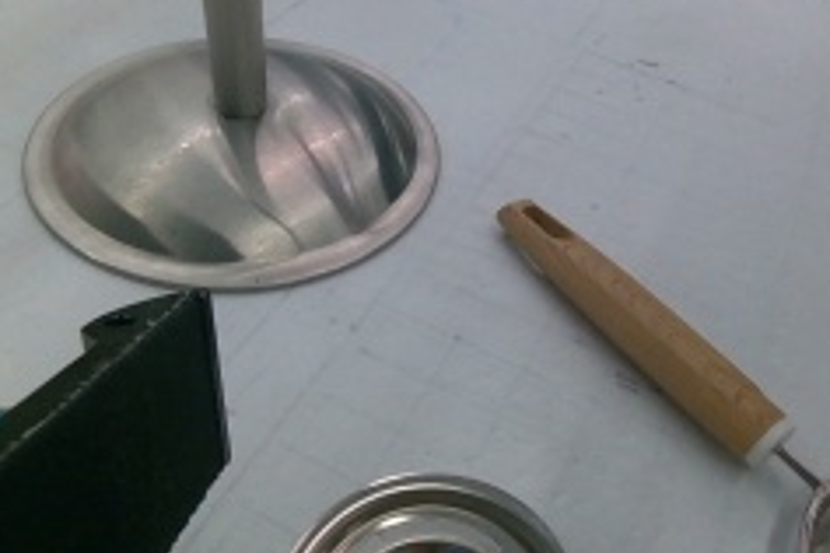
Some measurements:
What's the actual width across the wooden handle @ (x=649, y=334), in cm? roughly 1.8 centimeters
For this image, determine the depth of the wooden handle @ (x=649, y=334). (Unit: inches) The depth is 9.3 inches.
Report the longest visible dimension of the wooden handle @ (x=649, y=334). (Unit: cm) It's about 11.9 centimeters long.
